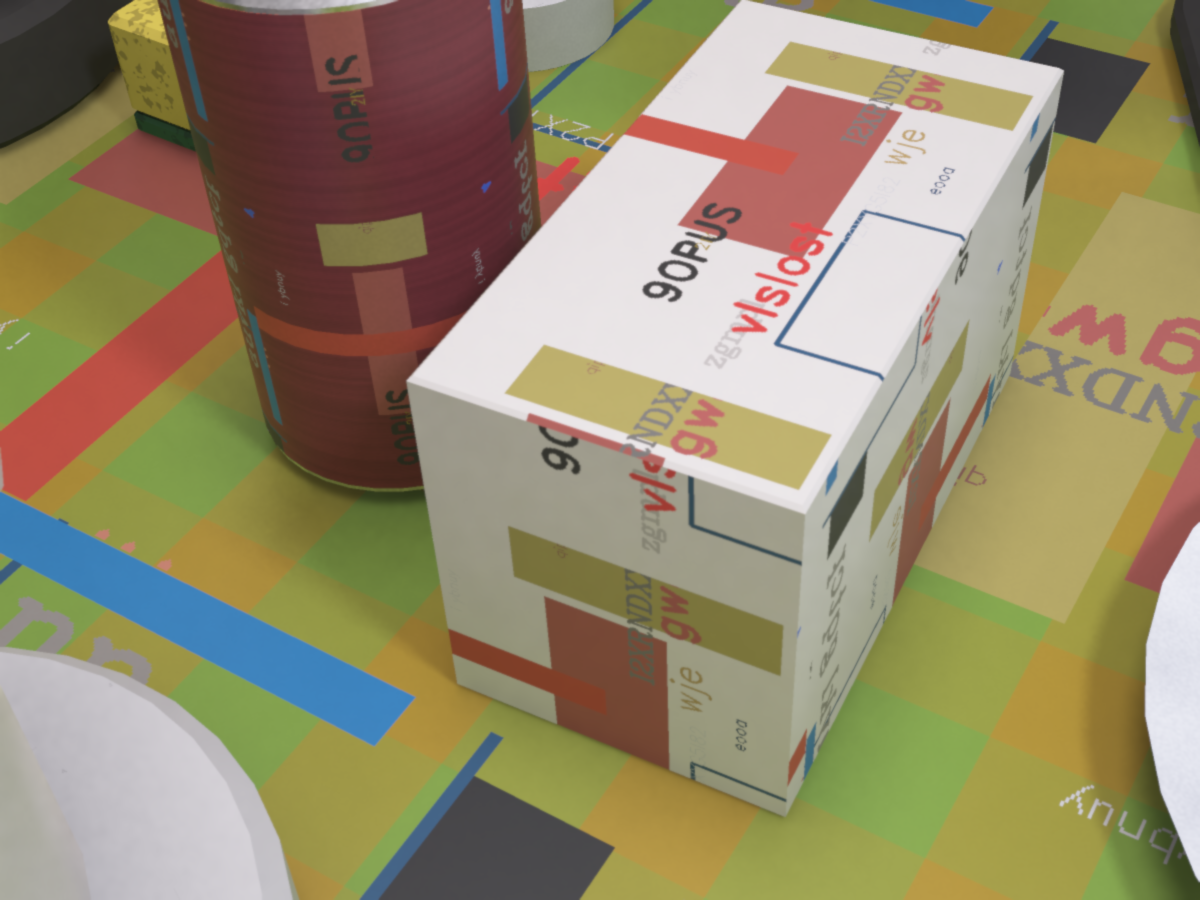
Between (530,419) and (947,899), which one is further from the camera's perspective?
(947,899)

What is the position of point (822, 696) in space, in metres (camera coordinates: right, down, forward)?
(0.039, 0.043, 0.289)

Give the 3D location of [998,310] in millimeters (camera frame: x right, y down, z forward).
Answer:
(81, -28, 333)

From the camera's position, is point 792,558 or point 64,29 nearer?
point 792,558

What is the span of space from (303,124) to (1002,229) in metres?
0.131

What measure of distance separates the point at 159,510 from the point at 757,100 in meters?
0.154

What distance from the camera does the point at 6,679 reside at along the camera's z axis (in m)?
0.278

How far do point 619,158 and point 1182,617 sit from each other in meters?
0.133

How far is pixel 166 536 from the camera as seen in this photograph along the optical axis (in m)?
0.348

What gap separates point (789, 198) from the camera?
0.952 ft

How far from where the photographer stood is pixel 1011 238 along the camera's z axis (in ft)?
1.054

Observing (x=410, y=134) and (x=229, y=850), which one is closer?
(x=229, y=850)

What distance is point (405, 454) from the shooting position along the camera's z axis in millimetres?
342

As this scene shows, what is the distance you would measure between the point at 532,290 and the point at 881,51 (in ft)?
0.321

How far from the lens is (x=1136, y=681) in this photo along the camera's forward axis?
31.1 centimetres

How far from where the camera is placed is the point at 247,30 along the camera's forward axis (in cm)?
27.4

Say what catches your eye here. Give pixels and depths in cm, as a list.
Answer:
- box (734, 391): 25.5 cm

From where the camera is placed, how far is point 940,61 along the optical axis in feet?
1.051
